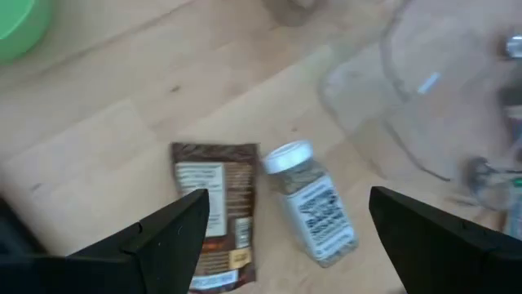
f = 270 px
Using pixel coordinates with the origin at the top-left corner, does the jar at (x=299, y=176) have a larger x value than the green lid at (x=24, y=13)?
yes
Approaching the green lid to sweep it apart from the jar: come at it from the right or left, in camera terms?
right
